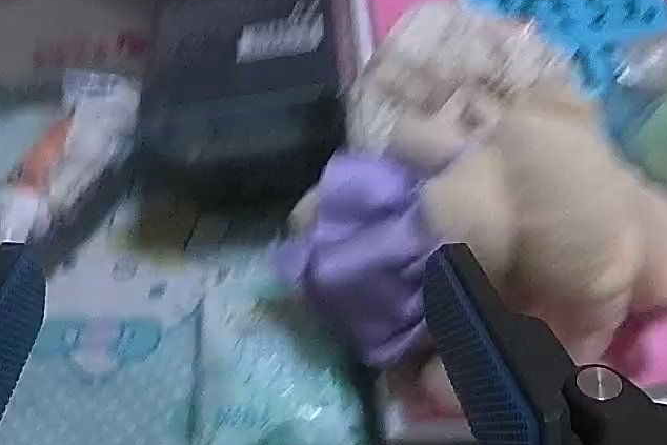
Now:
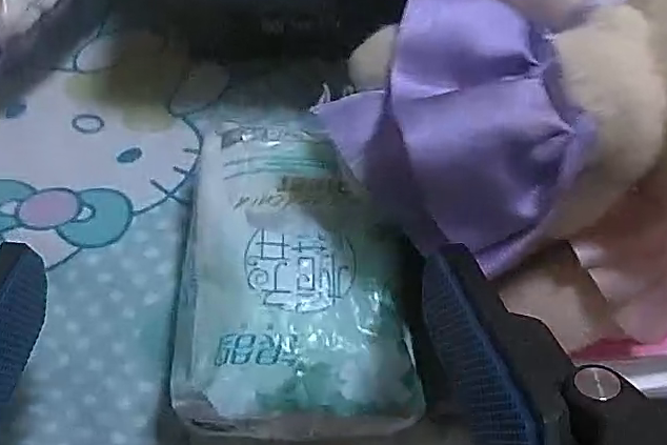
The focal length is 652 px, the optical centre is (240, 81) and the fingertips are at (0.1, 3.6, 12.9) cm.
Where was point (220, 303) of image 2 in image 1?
[217, 386]
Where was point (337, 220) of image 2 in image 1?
[298, 323]
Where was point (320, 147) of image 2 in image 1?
[280, 275]
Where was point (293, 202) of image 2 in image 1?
[266, 314]
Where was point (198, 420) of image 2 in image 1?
out of view
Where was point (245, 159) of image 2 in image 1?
[234, 286]
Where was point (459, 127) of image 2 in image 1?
[353, 261]
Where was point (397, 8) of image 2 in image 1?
[318, 175]
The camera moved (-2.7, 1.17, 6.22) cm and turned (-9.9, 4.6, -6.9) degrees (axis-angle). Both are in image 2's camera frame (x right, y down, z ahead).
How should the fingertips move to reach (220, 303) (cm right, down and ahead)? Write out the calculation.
Match in image 1: (217, 386)
Lens distortion: significant, but it mostly cancels in the depth
Without the rotation = (217, 386) rotated by (9.9, -4.6, 6.9) degrees = (139, 252)
Shift in x = 139 − 220 = -81 px
Pixels from centre = 139 − 240 = -101 px
Depth = (focal length × move right − pixels from centre × move ahead) ÷ shift = (652 × (-2.7) − (-101) × 6.22) ÷ (-81) = (-1760.4 − (-628.22)) ÷ (-81) = -1132.18 ÷ (-81) = 14.0 cm
Right of the camera ≈ -0.5 cm
Down from the camera ≈ 5.0 cm
Offset = (right, down, depth) − fingertips = (-0.5, 5.0, 14.0) − (0.1, 3.6, 12.9) = (-0.6, 1.4, 1.1) cm
Is that point where the fingertips would close? maybe
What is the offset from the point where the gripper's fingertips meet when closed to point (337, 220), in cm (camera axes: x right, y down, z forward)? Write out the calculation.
Match in image 1: (298, 323)
Lens distortion: small
Without the rotation = (298, 323) rotated by (9.9, -4.6, 6.9) degrees = (223, 203)
Shift in x = 223 − 337 = -114 px
Pixels from centre = 223 − 240 = -17 px
Depth = (focal length × move right − pixels from centre × move ahead) ÷ shift = (652 × (-2.7) − (-17) × 6.22) ÷ (-114) = (-1760.4 − (-105.74)) ÷ (-114) = -1654.66 ÷ (-114) = 14.5 cm
Right of the camera = (x − centre x) × depth ÷ focal length = (337 − 240) × 14.5 ÷ 652 = 2.2 cm
Down from the camera = (y − centre y) × depth ÷ focal length = (220 − 81) × 14.5 ÷ 652 = 3.1 cm
Offset = (right, down, depth) − fingertips = (2.2, 3.1, 14.5) − (0.1, 3.6, 12.9) = (2.1, -0.5, 1.6) cm
Is that point where the fingertips would close? no
